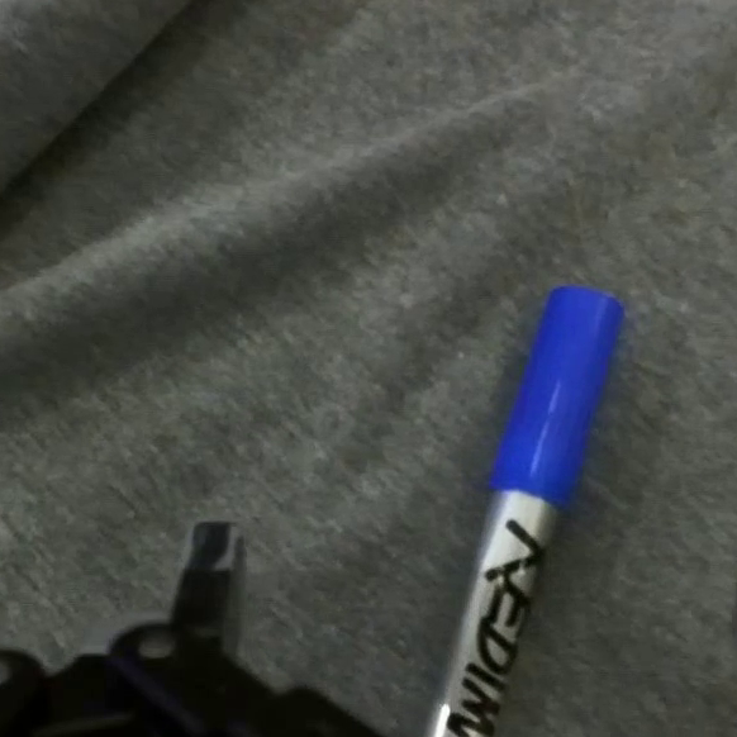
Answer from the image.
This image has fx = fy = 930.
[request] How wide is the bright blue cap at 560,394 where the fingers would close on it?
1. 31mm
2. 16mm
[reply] 2. 16mm
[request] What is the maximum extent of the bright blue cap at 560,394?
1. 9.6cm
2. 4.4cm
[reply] 2. 4.4cm
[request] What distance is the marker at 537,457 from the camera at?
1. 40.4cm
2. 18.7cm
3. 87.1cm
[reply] 2. 18.7cm
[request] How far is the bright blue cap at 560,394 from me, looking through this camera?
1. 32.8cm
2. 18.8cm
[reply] 2. 18.8cm
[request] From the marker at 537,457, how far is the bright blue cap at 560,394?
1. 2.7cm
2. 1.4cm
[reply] 2. 1.4cm
